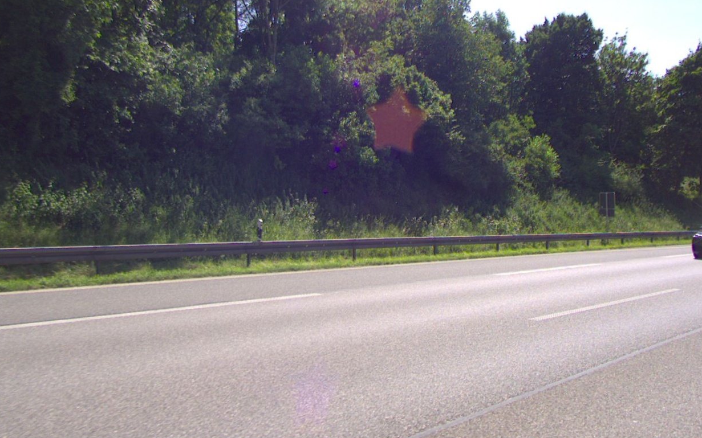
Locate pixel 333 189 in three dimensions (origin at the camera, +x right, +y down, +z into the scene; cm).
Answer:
(-81, -123, 2494)

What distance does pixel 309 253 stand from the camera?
1971 cm

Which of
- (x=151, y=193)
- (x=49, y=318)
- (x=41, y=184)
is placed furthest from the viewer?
(x=151, y=193)

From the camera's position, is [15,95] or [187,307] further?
[15,95]

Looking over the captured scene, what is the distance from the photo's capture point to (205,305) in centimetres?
906

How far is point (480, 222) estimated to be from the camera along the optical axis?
1122 inches

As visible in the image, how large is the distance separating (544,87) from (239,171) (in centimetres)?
3636

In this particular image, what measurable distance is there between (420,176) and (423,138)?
1.95m

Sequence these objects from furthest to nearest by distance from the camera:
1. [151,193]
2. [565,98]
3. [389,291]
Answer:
[565,98] > [151,193] > [389,291]

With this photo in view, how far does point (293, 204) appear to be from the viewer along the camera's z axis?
21635mm

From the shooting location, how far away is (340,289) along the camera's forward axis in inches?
450

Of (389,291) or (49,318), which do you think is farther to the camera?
(389,291)

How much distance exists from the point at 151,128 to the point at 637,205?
123 feet

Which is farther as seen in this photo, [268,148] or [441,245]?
[268,148]

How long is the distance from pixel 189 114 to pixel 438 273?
1072 cm

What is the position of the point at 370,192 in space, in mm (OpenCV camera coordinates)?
(919, -1207, 26932)

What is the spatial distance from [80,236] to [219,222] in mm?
4376

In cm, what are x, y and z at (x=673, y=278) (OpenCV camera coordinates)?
(771, 138, 1417)

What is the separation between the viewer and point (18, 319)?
24.9ft

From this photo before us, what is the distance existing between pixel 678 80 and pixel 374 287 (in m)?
53.0

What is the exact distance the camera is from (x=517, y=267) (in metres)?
16.5

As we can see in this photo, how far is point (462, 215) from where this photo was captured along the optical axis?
1110 inches

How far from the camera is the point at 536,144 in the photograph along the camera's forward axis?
40.0 meters
